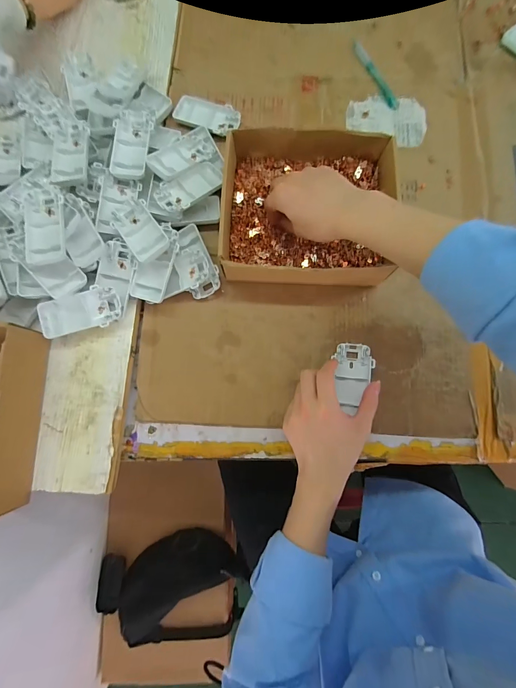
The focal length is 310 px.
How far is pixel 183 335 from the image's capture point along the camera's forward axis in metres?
0.418

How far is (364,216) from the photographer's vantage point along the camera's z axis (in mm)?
306

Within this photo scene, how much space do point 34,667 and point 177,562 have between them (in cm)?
26.5

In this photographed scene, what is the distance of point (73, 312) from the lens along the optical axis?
1.286ft

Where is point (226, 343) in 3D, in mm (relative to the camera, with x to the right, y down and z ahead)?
(-41, 0, 417)

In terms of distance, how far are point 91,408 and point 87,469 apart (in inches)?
2.81

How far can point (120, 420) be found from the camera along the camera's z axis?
0.389 meters

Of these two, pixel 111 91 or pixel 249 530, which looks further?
pixel 249 530

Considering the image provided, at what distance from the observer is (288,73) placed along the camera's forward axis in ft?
1.578

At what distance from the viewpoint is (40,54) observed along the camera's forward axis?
0.488m

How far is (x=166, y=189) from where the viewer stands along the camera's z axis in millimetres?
413

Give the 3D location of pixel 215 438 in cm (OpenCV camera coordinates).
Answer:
(-5.4, 12.2, 40.4)

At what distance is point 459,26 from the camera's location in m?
0.479

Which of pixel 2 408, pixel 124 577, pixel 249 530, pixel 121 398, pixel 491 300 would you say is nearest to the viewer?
pixel 491 300

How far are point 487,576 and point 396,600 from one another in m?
0.111

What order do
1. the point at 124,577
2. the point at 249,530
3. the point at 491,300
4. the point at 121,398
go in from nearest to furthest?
the point at 491,300 → the point at 121,398 → the point at 249,530 → the point at 124,577

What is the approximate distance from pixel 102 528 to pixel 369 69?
1.002m

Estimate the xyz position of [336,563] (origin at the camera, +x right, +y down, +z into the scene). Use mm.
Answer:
(122, 342, 490)

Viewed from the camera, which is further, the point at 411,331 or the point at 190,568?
the point at 190,568

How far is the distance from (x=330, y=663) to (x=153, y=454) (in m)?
0.337

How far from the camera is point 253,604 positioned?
1.129 ft

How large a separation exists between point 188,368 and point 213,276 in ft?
0.409

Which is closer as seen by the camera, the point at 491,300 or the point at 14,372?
the point at 491,300
